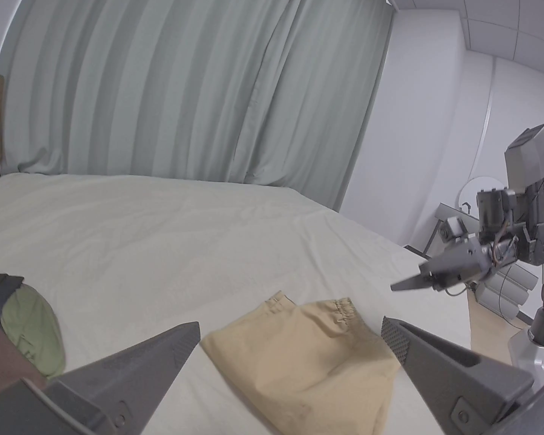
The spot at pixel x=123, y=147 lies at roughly 0.88 metres from the camera.
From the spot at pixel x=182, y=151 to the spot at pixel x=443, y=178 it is 2.52 metres.
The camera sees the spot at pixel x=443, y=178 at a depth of 1.70 metres.
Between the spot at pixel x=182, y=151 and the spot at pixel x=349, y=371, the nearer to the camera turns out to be the spot at pixel x=349, y=371.
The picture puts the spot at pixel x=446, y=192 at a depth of 1.69 metres.
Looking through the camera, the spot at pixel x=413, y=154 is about 1.63 metres away.
